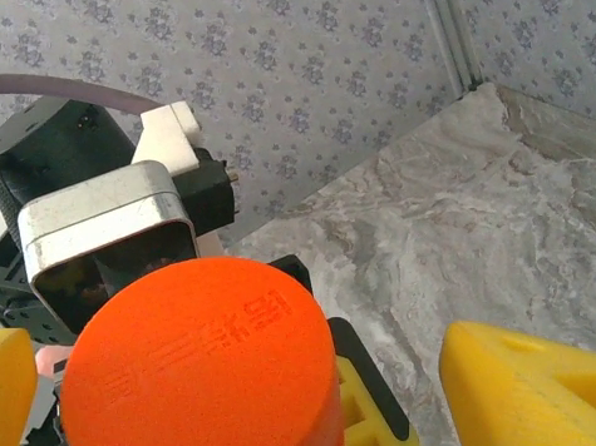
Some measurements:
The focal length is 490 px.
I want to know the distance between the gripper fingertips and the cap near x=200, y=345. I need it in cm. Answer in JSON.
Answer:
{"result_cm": 1.0}
